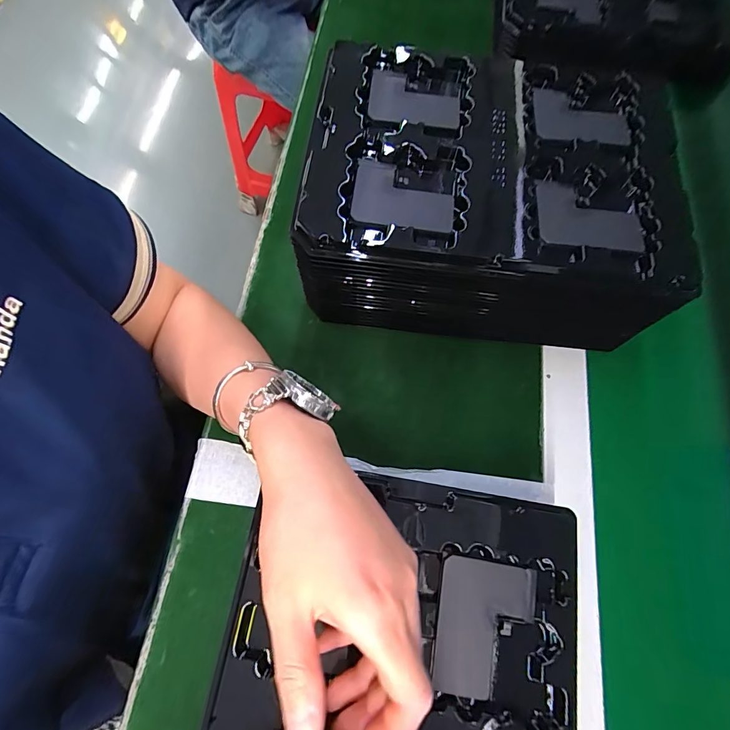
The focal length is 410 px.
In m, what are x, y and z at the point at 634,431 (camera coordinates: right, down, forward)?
(0.323, 0.079, 0.485)

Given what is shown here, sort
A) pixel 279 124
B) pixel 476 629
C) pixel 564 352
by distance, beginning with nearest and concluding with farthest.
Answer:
pixel 476 629 < pixel 564 352 < pixel 279 124

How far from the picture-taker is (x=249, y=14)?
754 mm

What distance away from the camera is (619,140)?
12.79 inches

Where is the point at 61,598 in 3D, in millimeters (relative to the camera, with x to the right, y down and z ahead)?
(-156, 120, 208)

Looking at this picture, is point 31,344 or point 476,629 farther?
point 476,629

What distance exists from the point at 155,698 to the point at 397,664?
9.12 inches

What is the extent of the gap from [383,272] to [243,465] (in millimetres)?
202

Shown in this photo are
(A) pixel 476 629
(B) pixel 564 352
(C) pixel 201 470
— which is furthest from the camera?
(B) pixel 564 352

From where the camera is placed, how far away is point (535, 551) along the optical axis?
261 mm

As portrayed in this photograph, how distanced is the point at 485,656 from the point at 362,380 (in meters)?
0.220

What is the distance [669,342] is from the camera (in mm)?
459

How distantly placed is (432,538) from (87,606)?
0.685 ft

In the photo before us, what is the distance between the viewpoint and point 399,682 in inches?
6.93

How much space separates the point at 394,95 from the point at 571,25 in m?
0.343

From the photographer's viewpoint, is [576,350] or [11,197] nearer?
[11,197]

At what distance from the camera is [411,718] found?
7.01 inches

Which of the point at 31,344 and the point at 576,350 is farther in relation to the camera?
the point at 576,350

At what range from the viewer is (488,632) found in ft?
0.837

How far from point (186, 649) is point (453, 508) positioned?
0.227m

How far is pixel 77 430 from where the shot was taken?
213mm

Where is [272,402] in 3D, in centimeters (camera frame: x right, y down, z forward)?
(-5.7, 2.3, 24.9)

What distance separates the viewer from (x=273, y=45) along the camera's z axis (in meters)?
0.790
